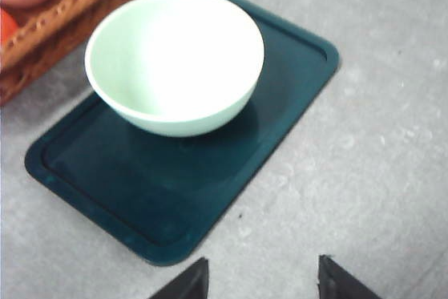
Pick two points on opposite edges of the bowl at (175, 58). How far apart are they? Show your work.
Physical size ~ 13.0 cm
Opposite edges: (93, 33), (254, 87)
Apparent size = sqrt((254 - 93)**2 + (87 - 33)**2) = 170 px
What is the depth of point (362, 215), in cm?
29.1
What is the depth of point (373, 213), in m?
0.292
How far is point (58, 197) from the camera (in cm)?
28.8
